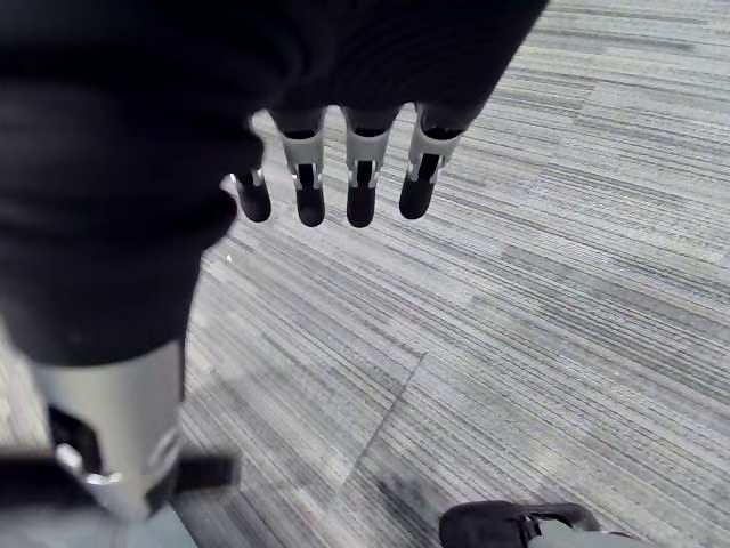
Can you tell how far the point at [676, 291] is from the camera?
Around 44.1 cm.
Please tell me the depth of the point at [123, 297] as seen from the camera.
Around 6.4 cm.
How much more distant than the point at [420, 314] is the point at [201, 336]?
Around 16.1 cm.
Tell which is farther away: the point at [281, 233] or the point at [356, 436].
The point at [281, 233].
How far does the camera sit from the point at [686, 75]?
Around 54.4 cm.
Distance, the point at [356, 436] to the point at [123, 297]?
Around 50.8 cm.
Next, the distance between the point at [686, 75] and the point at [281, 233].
Around 72.5 cm.
